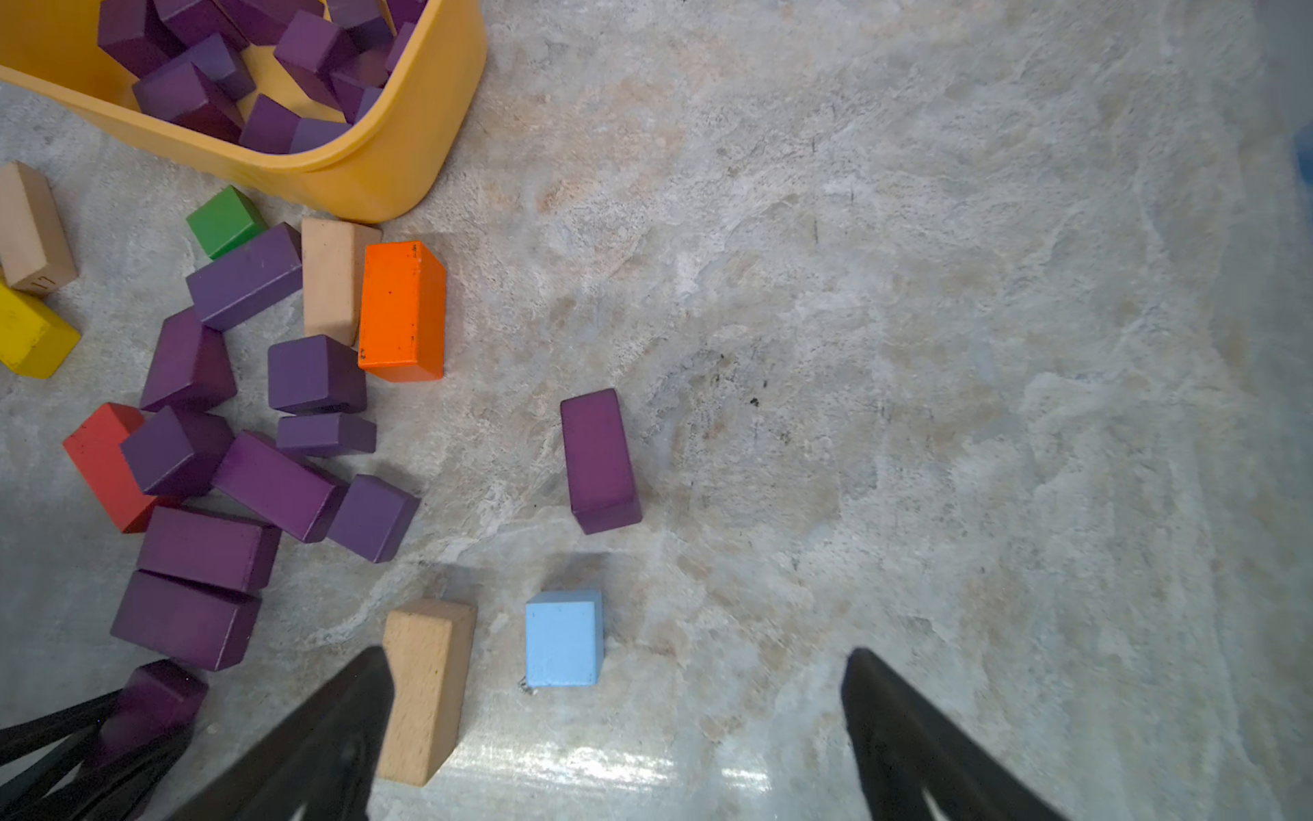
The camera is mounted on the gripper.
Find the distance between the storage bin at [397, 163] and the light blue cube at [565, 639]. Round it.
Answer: The direct distance between the storage bin at [397, 163] and the light blue cube at [565, 639] works out to 0.23 meters.
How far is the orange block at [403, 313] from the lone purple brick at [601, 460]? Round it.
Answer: The orange block at [403, 313] and the lone purple brick at [601, 460] are 0.12 meters apart.
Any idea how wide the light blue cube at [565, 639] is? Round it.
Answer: A grasp on the light blue cube at [565, 639] requires a jaw opening of about 0.03 meters.
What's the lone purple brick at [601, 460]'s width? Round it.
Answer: The width of the lone purple brick at [601, 460] is 0.03 meters.
